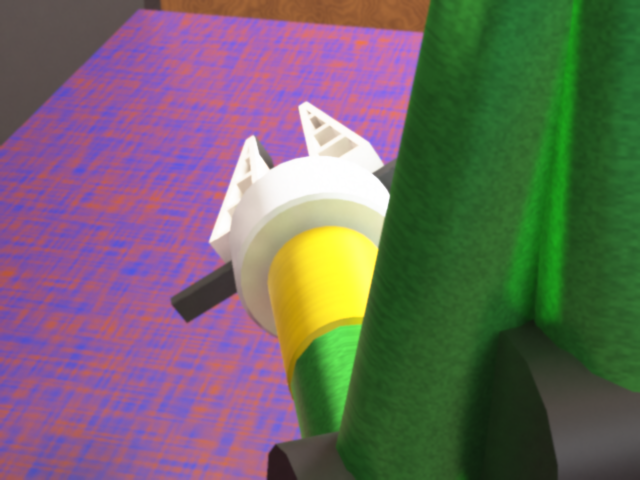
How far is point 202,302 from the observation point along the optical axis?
1.667 feet

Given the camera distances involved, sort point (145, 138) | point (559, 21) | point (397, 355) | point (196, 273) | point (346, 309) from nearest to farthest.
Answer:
point (559, 21)
point (397, 355)
point (346, 309)
point (196, 273)
point (145, 138)

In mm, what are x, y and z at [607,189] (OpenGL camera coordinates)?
(61, 11, -269)

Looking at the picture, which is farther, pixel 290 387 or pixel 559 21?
pixel 290 387

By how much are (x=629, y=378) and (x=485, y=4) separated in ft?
0.296

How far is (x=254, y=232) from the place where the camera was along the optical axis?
0.459 meters

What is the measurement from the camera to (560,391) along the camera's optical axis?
0.929ft

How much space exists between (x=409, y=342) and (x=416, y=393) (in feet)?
0.045

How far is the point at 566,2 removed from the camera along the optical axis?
0.259m

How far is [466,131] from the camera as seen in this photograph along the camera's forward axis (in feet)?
0.903

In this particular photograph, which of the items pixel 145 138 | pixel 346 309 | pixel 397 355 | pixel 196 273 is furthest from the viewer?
pixel 145 138

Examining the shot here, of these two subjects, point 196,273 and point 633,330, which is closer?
point 633,330

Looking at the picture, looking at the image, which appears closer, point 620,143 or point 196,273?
point 620,143

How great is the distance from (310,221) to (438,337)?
0.547ft

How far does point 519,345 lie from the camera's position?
29.2 cm

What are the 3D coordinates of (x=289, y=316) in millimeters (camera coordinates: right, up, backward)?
(-10, -26, -423)

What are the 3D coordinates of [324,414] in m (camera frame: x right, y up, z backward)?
(0.001, -0.051, -0.371)

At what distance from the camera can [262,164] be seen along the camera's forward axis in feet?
1.838

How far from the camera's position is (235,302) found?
0.680m

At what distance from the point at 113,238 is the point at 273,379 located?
0.552 ft

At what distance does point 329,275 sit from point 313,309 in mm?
18

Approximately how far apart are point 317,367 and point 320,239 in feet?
0.234

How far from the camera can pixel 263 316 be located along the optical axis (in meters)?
0.475
